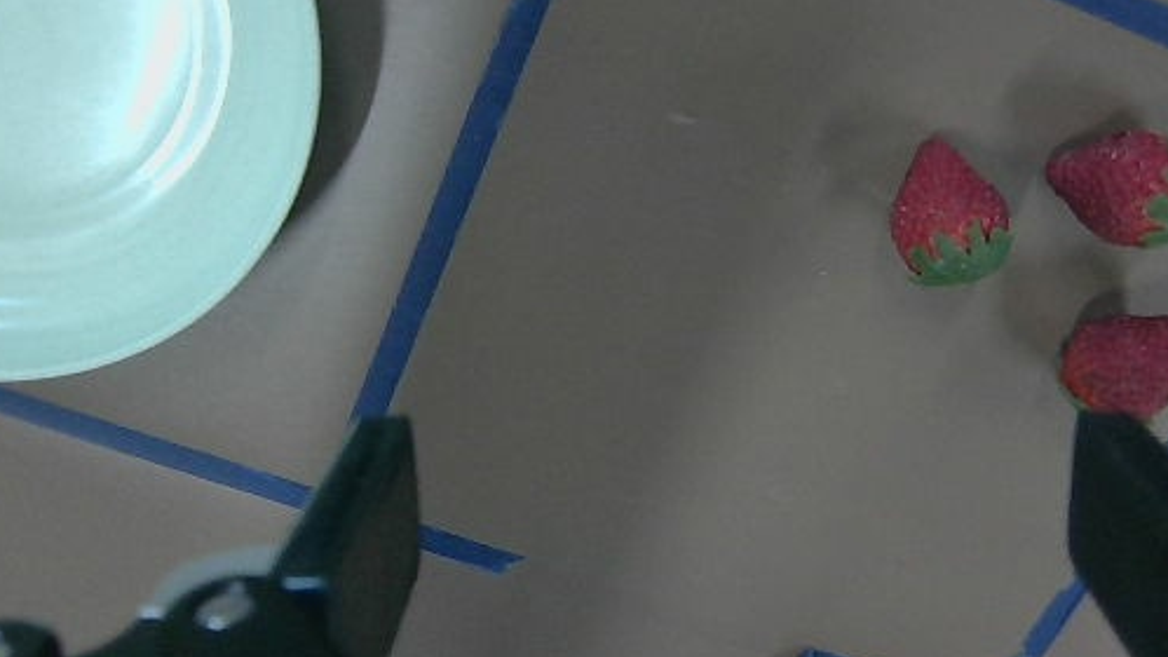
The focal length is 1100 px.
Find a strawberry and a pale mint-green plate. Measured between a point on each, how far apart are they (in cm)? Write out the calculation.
Strawberry: pixel (953, 238), depth ~ 28.4 cm
Pale mint-green plate: pixel (109, 38), depth ~ 28.8 cm
Difference in the image plane ~ 22.7 cm
Depth difference = 28.8 - 28.4 = 0.4 cm
Straight-line distance = sqrt(difference in the image plane**2 + depth difference**2) = sqrt(22.7**2 + 0.4**2) = 22.7 cm
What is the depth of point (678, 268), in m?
0.320
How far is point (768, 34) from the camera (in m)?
0.294
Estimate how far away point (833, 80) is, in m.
0.299
